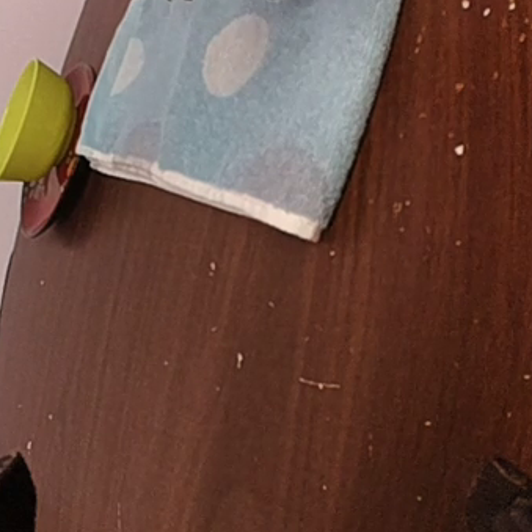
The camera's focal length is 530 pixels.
How far does the light blue towel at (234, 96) sit to either side of the jaws?

0.8 cm to the left

Please estimate how far the light blue towel lies ahead of the gripper tips along its pointing axis.
A) 38.8 cm B) 17.7 cm C) 3.7 cm D) 8.1 cm

B

In the wrist image, what vertical offset does the light blue towel have from the end effector's pointing axis?
A) 4.2 cm up B) 4.2 cm down

A

